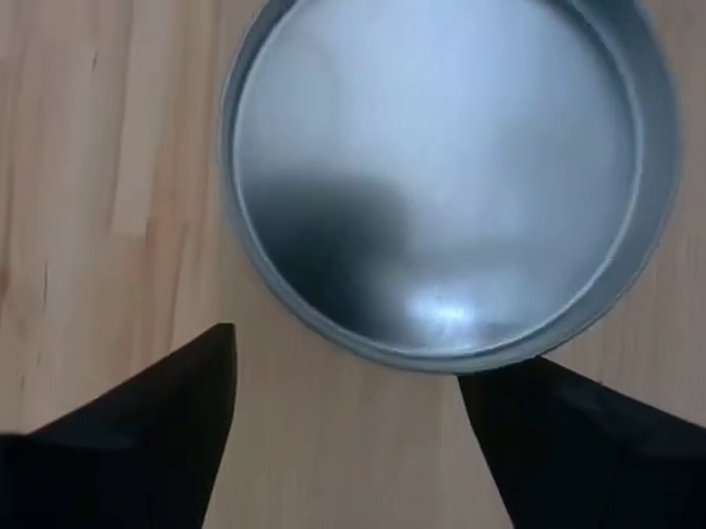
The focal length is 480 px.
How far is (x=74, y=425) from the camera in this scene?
5.8 cm

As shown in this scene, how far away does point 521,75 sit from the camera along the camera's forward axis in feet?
0.269

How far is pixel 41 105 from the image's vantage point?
0.939 ft

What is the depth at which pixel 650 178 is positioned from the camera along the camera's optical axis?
7.9cm

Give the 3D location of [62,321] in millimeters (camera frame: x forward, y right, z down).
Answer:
(290, -187, 36)

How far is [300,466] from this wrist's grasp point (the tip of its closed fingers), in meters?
0.078

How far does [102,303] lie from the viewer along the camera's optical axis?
0.959 feet

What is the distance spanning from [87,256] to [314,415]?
0.684ft

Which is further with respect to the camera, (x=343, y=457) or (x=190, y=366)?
(x=343, y=457)

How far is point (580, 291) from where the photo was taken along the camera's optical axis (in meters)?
0.079

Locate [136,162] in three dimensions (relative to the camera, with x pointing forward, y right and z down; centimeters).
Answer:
(29.3, -13.9, -6.5)

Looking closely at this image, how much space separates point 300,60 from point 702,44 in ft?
0.543

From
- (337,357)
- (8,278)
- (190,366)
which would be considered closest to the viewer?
(190,366)

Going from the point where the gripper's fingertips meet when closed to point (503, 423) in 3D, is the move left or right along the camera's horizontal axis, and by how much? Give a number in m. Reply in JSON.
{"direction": "right", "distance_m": 0.027}

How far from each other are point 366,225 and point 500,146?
0.026 m

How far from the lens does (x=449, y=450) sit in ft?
0.558

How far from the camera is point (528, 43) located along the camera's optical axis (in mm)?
82

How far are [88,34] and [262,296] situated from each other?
24.4cm

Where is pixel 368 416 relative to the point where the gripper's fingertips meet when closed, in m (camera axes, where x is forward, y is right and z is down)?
(0.057, 0.004, 0.033)

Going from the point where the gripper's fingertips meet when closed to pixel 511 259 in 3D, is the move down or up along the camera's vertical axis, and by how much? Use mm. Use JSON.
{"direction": "up", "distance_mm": 21}

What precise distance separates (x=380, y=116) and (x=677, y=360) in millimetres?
158

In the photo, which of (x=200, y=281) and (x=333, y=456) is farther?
(x=200, y=281)

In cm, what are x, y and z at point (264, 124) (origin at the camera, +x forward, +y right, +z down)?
(8.2, -1.6, -2.4)

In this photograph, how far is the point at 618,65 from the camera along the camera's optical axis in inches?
3.18

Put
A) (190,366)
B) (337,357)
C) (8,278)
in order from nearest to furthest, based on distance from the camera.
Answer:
(190,366) → (337,357) → (8,278)

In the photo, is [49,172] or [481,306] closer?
[481,306]
